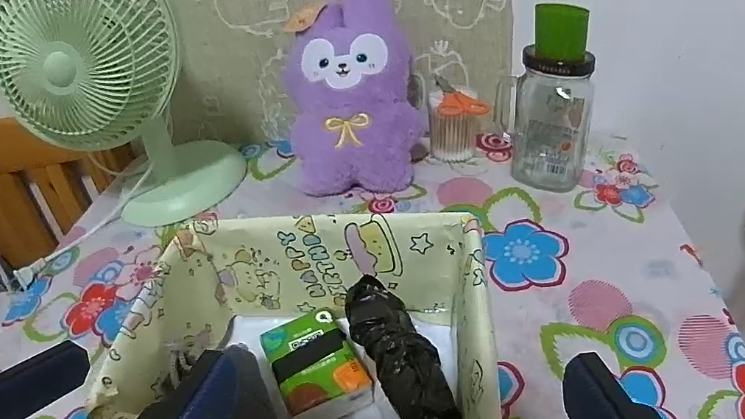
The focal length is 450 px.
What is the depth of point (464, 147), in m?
0.508
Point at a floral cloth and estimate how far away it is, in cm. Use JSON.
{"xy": [596, 266], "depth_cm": 36.5}
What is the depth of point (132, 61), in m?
0.321
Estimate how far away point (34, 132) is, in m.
0.352
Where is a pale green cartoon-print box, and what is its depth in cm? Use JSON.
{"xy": [245, 266], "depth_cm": 30.1}
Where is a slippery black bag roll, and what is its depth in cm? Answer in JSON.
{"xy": [412, 379], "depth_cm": 22.8}
